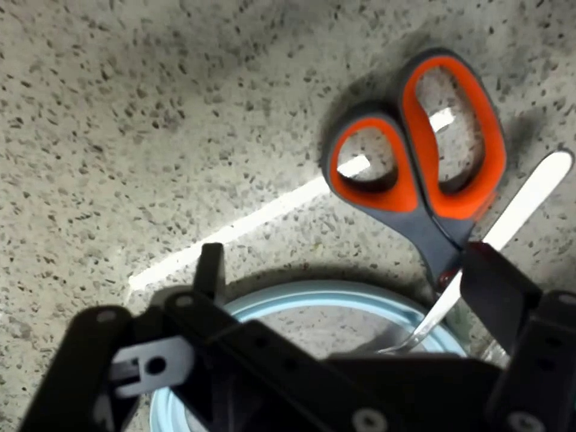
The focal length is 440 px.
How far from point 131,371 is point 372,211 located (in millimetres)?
137

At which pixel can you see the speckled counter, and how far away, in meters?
(56,119), 0.180 meters

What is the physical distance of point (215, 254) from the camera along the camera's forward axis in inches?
5.69

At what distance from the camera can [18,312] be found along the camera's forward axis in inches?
8.74

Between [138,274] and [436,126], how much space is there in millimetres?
157

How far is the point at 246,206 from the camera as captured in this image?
20.6 cm

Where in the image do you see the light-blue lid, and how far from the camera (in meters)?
(321,288), 0.225 meters

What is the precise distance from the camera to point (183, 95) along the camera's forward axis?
0.591 feet

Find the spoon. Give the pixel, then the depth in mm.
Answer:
(521,206), 217 mm

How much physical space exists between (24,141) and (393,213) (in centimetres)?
16.7

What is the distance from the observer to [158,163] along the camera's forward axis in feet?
0.63

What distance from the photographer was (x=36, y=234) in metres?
0.20

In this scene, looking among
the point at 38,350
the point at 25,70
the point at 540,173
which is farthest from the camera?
the point at 38,350

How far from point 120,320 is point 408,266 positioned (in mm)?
162

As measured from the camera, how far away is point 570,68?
19.1 centimetres

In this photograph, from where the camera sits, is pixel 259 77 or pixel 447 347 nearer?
pixel 259 77

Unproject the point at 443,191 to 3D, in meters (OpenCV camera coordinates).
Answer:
(0.073, -0.012, 0.212)

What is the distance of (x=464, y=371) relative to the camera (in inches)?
3.64

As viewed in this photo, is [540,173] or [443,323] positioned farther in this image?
[443,323]

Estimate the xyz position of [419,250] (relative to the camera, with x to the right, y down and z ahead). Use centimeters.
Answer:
(6.4, 1.7, 22.0)
